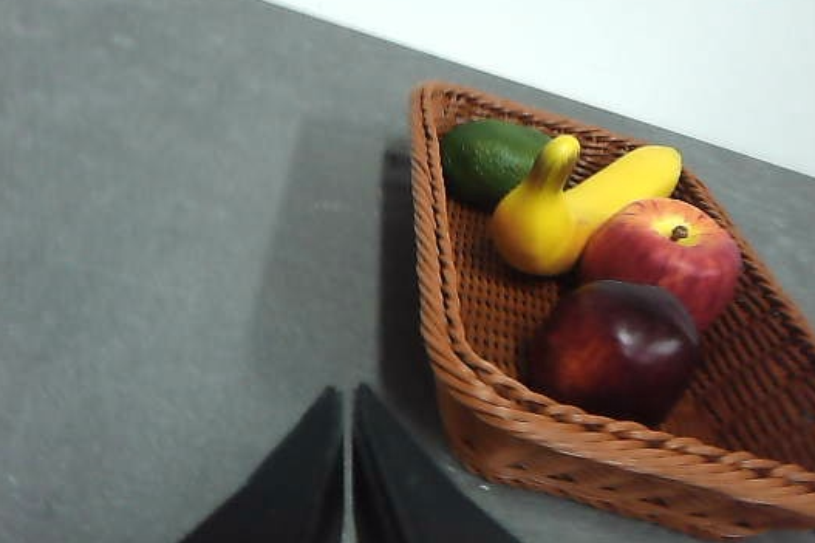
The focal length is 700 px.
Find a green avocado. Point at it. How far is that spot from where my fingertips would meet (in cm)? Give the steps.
Where the fingertips would meet: pixel (354, 406), depth ≈ 12.3 cm
Green avocado: pixel (494, 160), depth ≈ 41.3 cm
Forward = object depth - fingertip depth = 41.3 - 12.3 = 29.0 cm
Right of the fingertips ≈ 8.4 cm
Down from the fingertips ≈ -7.5 cm
Straight-line distance = √(forward² + right² + down²) = √(29.0² + 8.4² + (-7.5)²) = 31.1 cm
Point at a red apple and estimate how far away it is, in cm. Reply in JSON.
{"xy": [662, 256], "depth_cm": 32.7}
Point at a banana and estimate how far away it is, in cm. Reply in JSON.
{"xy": [622, 183], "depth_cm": 40.6}
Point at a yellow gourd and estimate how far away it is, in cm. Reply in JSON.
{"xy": [540, 214], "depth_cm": 33.0}
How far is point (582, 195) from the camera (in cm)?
38.9
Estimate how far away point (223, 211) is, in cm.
37.0
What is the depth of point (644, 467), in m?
0.226
